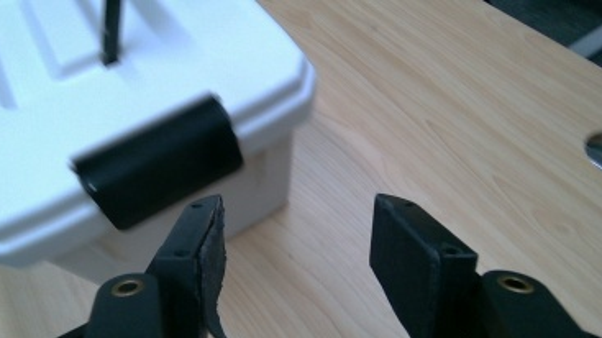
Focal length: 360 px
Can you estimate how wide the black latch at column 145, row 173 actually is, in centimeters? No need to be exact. about 4 centimeters
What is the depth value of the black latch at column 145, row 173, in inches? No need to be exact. about 6 inches
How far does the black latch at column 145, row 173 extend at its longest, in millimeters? about 66 millimeters
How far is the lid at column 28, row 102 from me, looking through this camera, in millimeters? about 170 millimeters
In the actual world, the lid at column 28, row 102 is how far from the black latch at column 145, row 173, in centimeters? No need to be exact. about 7 centimeters
